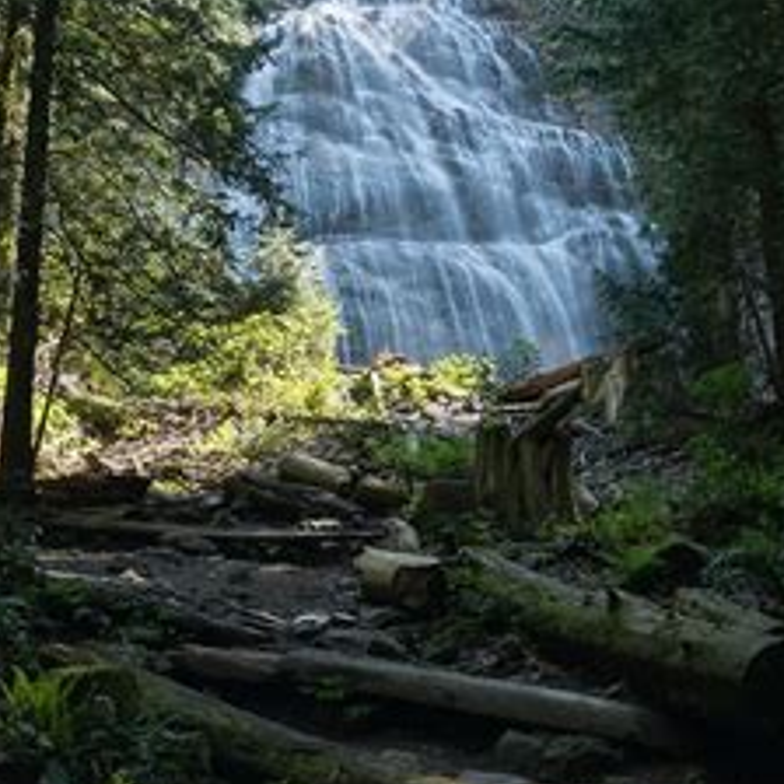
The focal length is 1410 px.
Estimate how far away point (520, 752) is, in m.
6.199
